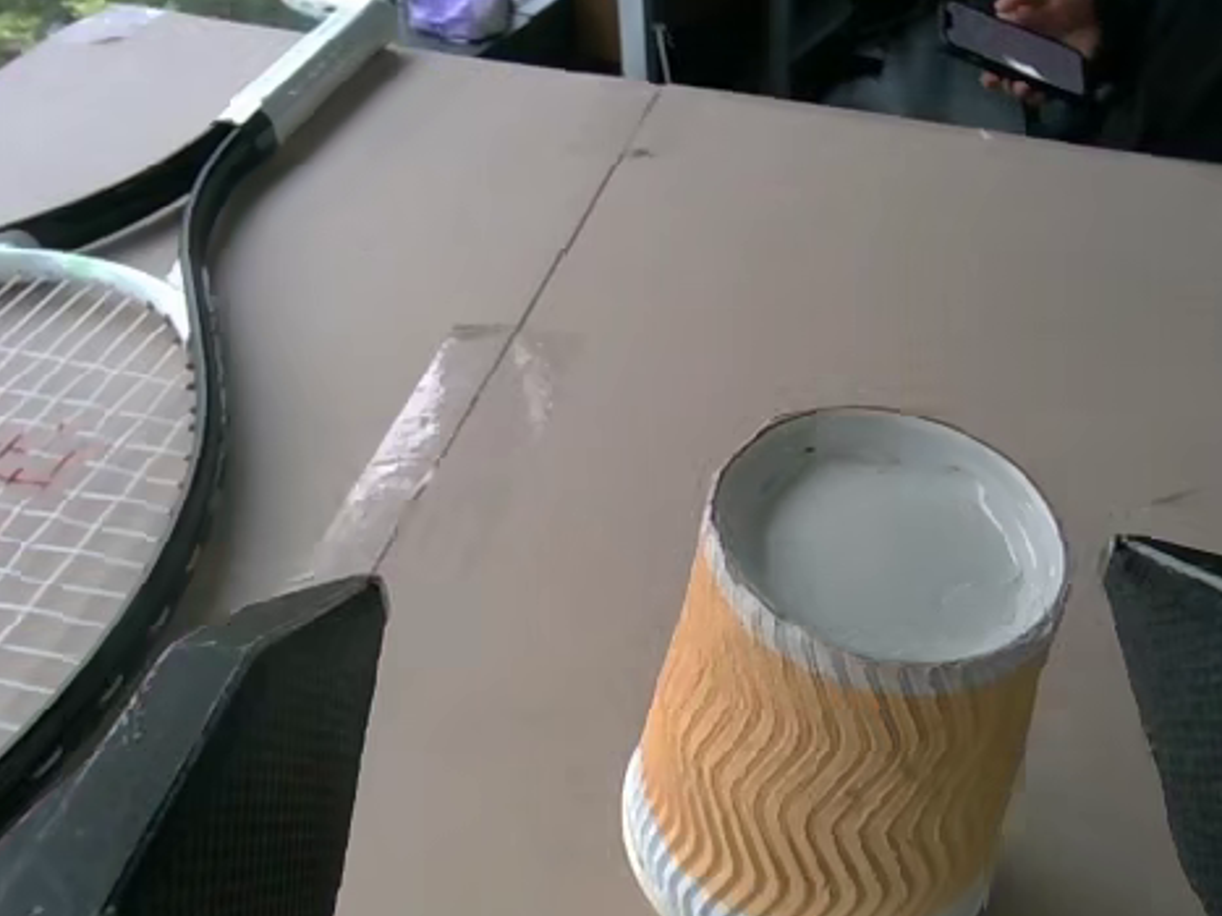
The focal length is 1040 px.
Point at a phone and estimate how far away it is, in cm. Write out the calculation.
Location: (990, 43)
Opposite edges: (943, 23), (1088, 82)
Size in the image = √((1088 - 943)² + (82 - 23)²) = 157 px
Real size ≈ 15.2 cm
Distance = focal length · real size / size in the image = 1040 · 15.2 / 157 = 100.7 cm
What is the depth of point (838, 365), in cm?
45.1
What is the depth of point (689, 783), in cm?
17.0
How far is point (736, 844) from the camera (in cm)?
16.6
